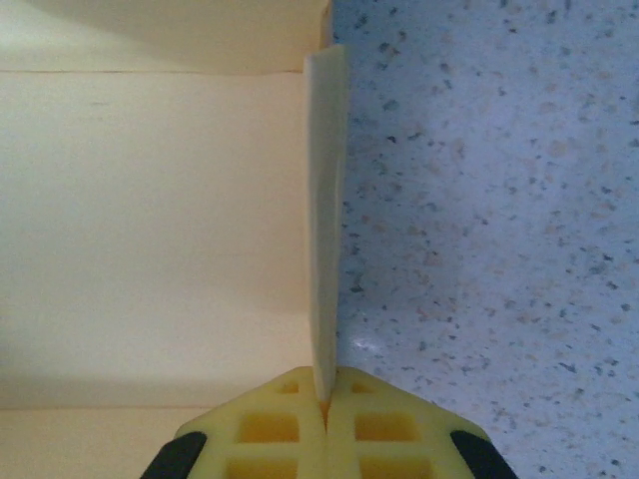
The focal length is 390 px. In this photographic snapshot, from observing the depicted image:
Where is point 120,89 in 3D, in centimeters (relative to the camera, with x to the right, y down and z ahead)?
(-5.1, -3.9, 9.8)

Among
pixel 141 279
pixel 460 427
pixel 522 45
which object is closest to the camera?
pixel 460 427

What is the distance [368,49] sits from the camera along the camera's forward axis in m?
0.094

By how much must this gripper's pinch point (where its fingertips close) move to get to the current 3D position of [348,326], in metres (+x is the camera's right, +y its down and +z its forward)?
(0.007, -0.010, 0.024)

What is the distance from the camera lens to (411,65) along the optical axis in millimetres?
94

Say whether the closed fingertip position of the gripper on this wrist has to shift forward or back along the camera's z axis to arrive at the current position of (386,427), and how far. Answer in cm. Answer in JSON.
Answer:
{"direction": "back", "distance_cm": 2.0}

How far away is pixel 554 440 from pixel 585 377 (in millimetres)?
24

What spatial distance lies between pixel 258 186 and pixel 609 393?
0.118 metres

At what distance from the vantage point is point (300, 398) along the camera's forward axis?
0.075 meters

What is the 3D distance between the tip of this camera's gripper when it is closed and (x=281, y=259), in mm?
36

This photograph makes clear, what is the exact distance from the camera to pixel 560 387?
115 mm

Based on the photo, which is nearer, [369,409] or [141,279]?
[369,409]

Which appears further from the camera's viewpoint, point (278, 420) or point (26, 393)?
point (26, 393)

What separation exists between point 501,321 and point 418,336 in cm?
2.4

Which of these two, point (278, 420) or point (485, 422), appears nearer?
point (278, 420)

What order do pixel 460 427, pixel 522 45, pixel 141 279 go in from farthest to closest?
pixel 141 279, pixel 522 45, pixel 460 427

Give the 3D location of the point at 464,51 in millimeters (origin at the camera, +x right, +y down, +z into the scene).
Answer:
(34, -46, 92)

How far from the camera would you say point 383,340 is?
0.117 metres

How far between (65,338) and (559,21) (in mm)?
156

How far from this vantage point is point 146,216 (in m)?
0.106

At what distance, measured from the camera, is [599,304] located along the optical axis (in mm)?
106

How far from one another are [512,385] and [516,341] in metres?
0.015

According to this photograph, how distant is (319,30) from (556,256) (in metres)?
0.084

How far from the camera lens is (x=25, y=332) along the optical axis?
0.117m

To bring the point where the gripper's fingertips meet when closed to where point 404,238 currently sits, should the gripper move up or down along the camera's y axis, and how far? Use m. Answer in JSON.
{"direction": "up", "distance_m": 0.036}

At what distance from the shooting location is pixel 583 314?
107mm

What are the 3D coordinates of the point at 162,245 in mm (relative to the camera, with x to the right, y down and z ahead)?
(-44, 1, 109)
